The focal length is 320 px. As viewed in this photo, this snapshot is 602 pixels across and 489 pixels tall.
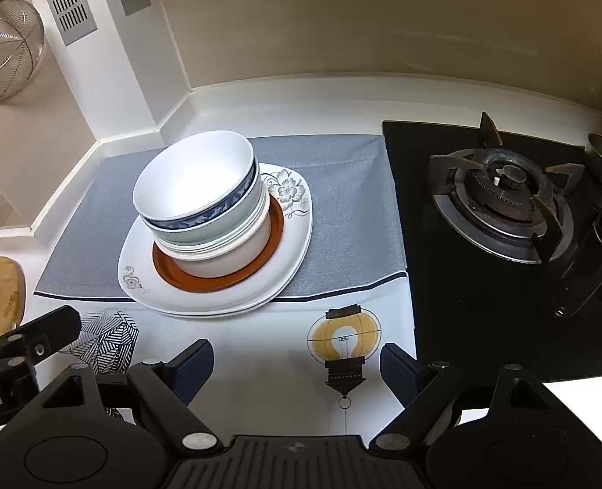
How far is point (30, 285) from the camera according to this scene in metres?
0.379

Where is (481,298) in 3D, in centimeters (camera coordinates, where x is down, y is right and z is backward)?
(4.9, 17.5, -27.8)

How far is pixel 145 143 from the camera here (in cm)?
50.7

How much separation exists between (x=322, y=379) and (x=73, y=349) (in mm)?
272

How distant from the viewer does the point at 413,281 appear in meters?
0.301

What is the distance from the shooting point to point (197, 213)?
9.79 inches

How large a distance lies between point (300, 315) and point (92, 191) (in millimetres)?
425

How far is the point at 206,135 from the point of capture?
30.6 cm

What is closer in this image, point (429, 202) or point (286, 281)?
point (286, 281)

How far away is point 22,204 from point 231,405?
0.437 m

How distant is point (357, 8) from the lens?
0.429 m

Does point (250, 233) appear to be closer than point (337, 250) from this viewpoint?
Yes

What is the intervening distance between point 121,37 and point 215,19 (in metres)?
0.175

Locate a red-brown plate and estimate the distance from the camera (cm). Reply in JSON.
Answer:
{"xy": [219, 282], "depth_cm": 30.6}

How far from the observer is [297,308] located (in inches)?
11.68

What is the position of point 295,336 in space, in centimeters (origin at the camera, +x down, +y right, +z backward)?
(8.1, -0.5, -28.0)

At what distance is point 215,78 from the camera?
0.561 m

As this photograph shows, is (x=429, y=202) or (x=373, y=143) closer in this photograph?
(x=429, y=202)
